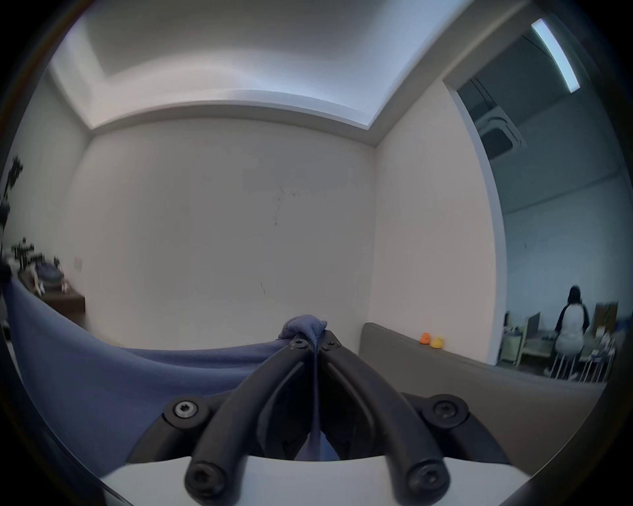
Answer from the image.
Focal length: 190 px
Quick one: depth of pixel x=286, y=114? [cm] 112.0 centimeters.
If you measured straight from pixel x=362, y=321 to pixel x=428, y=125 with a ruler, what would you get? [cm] Roughly 124.4 centimeters in a straight line.
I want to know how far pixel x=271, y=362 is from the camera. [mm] Approximately 74 millimeters.
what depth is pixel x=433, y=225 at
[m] I'd estimate 0.705 meters.
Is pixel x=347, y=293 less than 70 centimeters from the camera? nope
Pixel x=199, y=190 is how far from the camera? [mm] I'd estimate 1031 millimeters.
